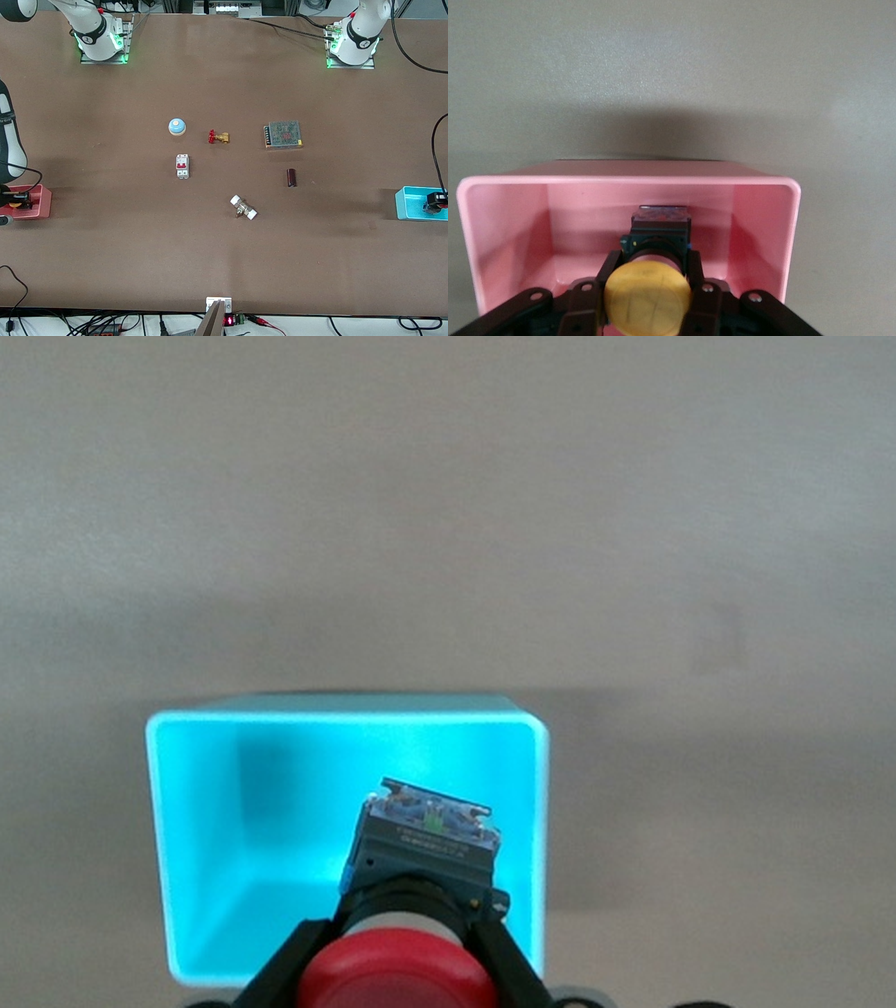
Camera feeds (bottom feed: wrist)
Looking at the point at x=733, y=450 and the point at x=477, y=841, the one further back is the point at x=733, y=450.
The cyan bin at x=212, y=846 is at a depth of 0.29 m.
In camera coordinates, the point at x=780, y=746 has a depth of 0.31 m.
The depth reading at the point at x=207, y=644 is 0.31 m.
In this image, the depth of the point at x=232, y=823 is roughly 0.31 m.
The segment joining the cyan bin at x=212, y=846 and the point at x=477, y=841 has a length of 0.17 m.
